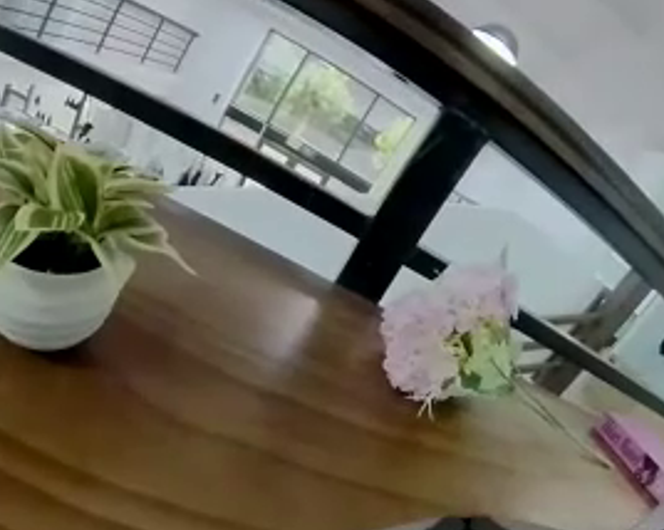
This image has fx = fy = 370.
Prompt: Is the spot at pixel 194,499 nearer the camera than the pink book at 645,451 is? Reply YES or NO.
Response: YES.

